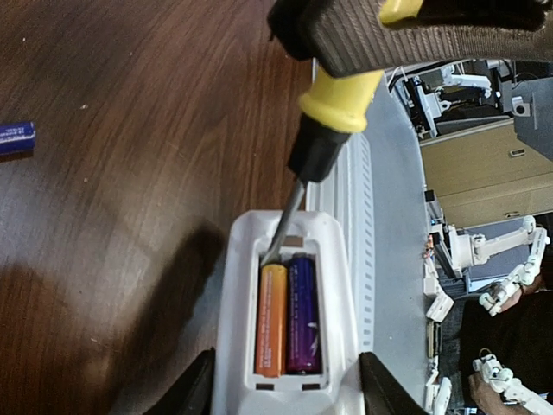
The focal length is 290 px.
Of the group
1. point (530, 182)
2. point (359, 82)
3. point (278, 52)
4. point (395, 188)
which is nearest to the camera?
point (359, 82)

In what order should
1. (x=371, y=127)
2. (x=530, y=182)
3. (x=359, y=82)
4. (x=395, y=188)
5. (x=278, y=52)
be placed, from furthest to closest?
(x=530, y=182)
(x=395, y=188)
(x=371, y=127)
(x=278, y=52)
(x=359, y=82)

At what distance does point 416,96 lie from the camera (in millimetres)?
1031

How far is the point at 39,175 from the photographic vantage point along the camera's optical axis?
0.076m

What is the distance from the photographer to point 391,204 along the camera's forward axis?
39.0 centimetres

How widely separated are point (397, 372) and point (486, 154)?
264.8 cm

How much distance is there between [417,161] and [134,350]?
0.733 m

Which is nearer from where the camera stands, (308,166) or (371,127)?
(308,166)

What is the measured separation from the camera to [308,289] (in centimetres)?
9.9

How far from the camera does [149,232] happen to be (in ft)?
0.364

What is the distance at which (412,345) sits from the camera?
1.257 ft

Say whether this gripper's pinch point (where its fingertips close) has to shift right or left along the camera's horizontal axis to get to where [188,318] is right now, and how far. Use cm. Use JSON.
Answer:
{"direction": "left", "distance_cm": 4.3}

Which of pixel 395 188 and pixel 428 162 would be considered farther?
pixel 428 162

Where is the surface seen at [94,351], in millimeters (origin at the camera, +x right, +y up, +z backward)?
(-68, -48, -81)

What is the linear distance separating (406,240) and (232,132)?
35.5cm

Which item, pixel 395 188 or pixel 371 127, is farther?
pixel 395 188

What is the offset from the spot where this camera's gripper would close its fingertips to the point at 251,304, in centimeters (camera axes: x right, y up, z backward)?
(-1.2, 2.4, 0.0)

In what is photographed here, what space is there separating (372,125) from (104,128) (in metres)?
0.367

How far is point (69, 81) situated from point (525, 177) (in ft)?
9.667

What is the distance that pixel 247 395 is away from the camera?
2.85 inches

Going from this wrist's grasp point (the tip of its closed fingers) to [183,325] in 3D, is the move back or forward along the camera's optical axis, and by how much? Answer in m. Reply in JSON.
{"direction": "forward", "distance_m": 0.022}

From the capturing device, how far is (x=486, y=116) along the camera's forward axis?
2.289m

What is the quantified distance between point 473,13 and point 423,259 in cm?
54.8

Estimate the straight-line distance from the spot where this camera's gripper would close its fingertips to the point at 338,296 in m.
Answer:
0.031

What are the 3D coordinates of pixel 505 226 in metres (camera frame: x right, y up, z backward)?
(2.224, -0.098, -2.348)

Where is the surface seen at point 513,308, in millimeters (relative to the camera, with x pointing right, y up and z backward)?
(665, -266, -633)

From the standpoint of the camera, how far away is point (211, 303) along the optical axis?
129mm
